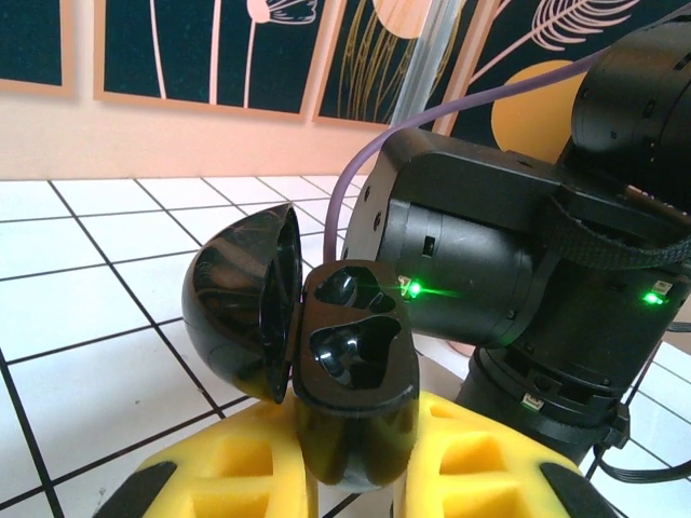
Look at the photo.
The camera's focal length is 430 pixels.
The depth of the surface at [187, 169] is 63.0 cm.
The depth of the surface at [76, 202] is 48.3 cm.
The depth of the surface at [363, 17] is 71.4 cm.
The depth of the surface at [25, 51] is 43.9 cm.
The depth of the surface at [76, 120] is 50.1 cm.
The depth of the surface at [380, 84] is 82.4 cm.
